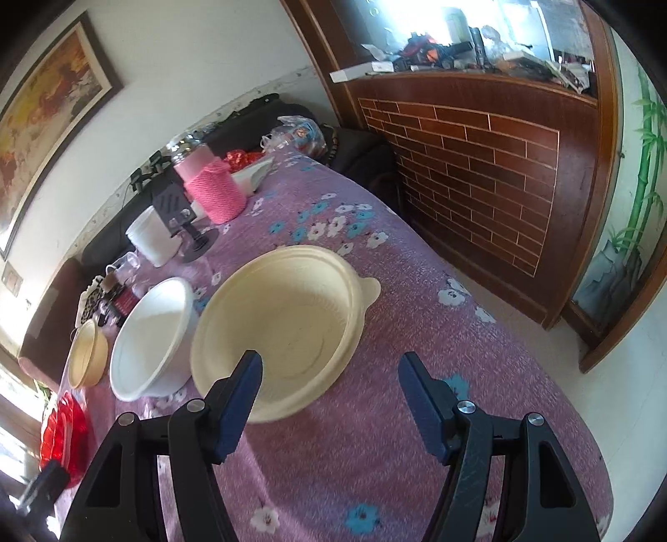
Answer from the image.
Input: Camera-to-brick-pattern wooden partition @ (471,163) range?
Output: Approximately 25.2 inches
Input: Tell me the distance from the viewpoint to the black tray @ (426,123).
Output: Not in frame
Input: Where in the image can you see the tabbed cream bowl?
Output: (288,325)
